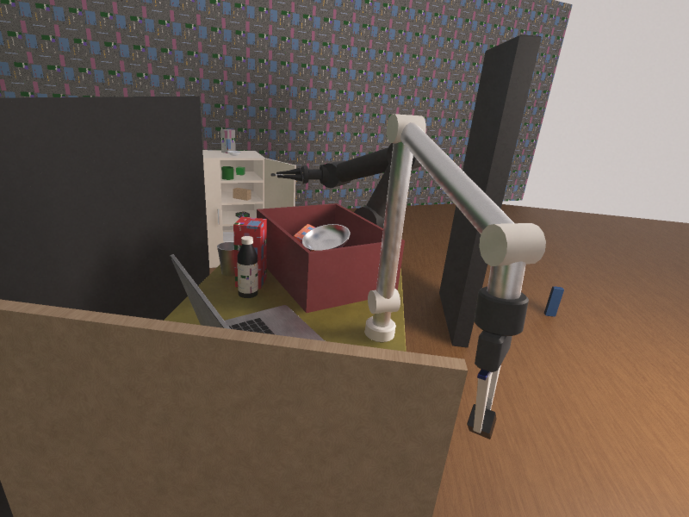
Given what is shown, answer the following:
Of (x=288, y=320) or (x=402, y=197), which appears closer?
(x=402, y=197)

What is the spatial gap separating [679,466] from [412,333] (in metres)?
1.274

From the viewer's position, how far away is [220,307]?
1.047 meters

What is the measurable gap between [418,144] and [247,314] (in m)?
0.584

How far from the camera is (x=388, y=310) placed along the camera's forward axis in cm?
93.4

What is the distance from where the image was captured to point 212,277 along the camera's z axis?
1.199 m

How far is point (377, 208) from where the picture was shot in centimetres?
144.2

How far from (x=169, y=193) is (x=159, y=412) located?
112.2cm

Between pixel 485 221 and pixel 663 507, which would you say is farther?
pixel 663 507

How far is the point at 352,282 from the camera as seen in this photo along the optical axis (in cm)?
109.4

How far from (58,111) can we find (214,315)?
0.687m

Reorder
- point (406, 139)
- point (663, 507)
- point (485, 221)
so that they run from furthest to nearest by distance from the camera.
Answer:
point (663, 507)
point (406, 139)
point (485, 221)

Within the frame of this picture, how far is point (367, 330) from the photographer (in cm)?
96.3

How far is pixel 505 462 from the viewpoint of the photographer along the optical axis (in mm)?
1568

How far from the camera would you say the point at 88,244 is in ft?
3.499

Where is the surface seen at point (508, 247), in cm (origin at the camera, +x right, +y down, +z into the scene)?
(20.4, -1.3, 49.8)

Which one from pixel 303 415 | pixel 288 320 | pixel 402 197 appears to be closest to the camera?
pixel 303 415

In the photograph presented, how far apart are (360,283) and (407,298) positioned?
1.720 metres

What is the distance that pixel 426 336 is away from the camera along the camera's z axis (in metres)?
2.350

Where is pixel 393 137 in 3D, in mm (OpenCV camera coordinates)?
(96, -240, 790)

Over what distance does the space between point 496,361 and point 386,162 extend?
99.6 cm

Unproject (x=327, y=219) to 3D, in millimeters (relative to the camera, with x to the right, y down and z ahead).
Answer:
(-61, -141, 1441)

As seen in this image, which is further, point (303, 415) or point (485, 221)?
point (485, 221)
